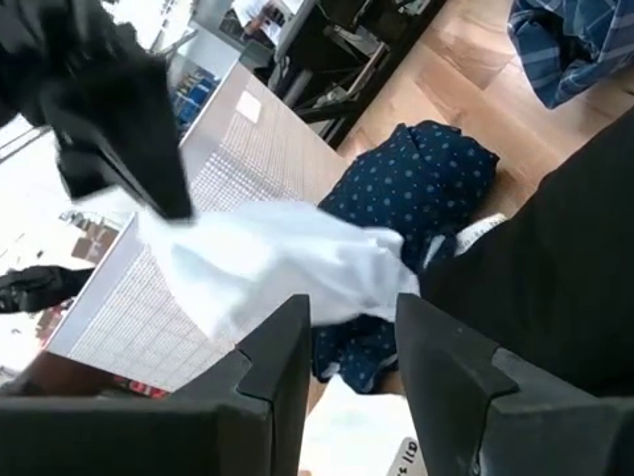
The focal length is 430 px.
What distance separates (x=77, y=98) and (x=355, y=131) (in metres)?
0.566

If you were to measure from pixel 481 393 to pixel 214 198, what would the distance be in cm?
34.9

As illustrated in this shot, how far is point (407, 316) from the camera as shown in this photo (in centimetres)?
9.1

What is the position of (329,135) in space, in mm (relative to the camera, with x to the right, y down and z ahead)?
(23, -188, 788)

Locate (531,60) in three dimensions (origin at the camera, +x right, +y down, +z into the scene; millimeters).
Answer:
(146, -121, 292)

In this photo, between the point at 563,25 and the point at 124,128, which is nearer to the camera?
the point at 124,128

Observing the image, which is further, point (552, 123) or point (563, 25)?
point (552, 123)

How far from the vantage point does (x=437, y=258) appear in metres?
0.291

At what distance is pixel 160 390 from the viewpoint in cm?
54.5

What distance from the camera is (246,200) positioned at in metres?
0.389

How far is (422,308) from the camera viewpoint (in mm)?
93

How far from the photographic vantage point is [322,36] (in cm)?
103.8

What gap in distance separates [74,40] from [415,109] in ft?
1.407

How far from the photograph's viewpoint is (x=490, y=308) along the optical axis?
211 millimetres

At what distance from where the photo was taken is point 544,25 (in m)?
0.276

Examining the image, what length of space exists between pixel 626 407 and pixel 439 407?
0.138ft

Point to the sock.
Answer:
(279, 266)

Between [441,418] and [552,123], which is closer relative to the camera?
[441,418]
